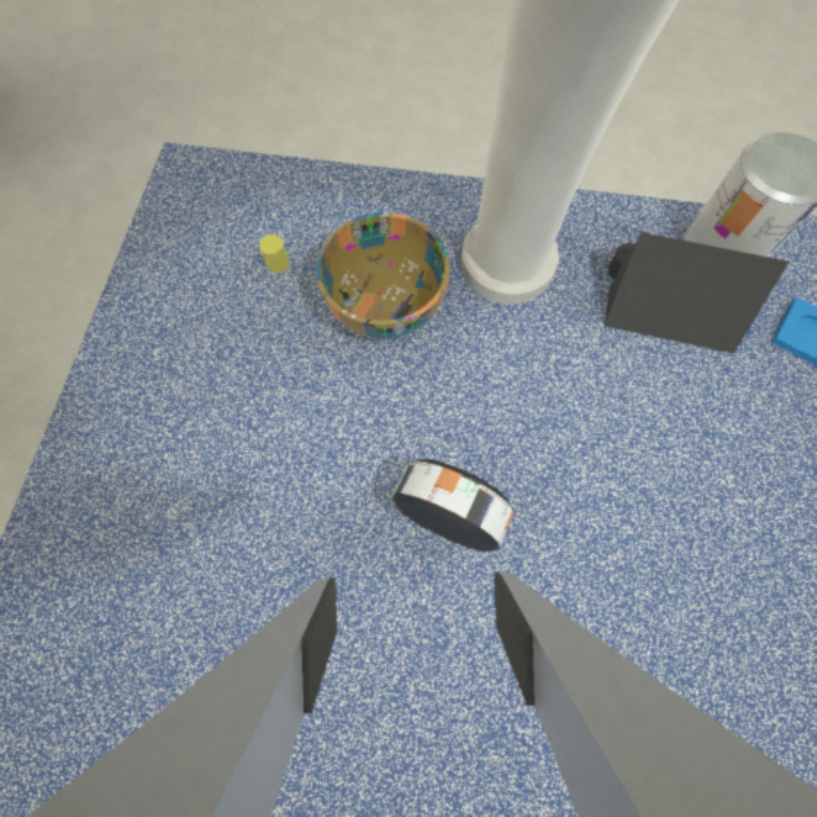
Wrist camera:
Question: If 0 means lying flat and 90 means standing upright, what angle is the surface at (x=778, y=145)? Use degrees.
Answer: Roughly 0°.

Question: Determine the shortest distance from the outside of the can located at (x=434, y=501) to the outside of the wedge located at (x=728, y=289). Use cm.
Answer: Roughly 20.6 cm.

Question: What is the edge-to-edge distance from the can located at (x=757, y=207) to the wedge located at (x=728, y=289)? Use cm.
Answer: Roughly 3.2 cm.

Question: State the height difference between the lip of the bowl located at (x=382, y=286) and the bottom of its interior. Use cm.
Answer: Roughly 5.4 cm.

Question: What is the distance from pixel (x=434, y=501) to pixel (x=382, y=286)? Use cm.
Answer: Roughly 23.7 cm.

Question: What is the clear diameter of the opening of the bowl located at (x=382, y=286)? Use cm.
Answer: Roughly 10.4 cm.

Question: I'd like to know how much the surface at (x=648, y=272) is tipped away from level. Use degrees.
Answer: Roughly 62°.

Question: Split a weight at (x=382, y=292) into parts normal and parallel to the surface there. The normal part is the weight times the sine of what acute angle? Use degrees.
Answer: Roughly 90°.

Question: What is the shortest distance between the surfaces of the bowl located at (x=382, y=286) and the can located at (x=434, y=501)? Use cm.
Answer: Roughly 11.2 cm.

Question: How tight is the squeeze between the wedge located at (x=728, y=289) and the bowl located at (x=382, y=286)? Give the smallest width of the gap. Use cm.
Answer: Roughly 15.0 cm.

